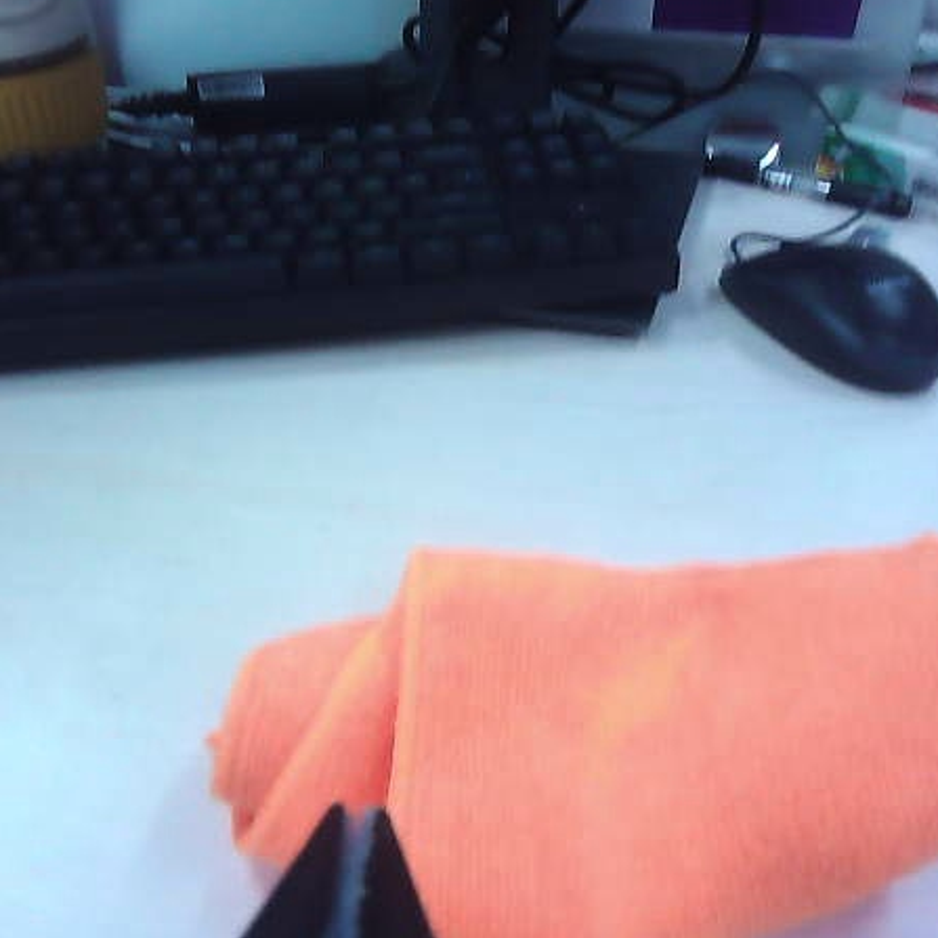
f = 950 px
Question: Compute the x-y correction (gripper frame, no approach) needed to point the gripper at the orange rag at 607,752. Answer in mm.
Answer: 43 mm right, 80 mm down.

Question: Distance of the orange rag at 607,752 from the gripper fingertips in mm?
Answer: Roughly 124 mm.

